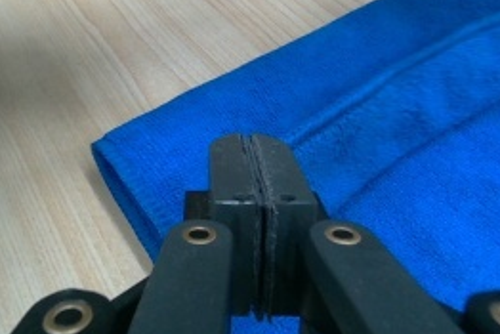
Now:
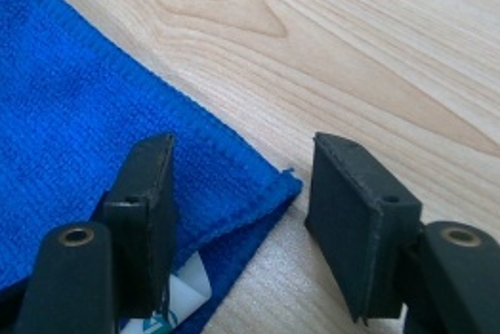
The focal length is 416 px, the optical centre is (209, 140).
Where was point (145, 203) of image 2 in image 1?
on the gripper
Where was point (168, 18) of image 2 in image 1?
out of view
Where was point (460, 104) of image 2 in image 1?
out of view
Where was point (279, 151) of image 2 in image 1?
out of view
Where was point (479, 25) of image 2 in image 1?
out of view
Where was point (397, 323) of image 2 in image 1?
on the gripper
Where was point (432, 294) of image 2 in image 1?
on the gripper
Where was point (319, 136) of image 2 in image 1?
on the gripper
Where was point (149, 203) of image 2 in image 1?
on the gripper
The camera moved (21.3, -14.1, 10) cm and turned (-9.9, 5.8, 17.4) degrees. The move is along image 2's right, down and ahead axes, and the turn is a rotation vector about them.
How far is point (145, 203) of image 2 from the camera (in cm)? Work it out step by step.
Same point in image 1: it moves with the camera, so can't triangulate
Depth ≈ 6.9 cm
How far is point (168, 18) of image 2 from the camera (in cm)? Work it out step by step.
Same point in image 1: out of view, so can't triangulate
Depth ≈ 14.1 cm
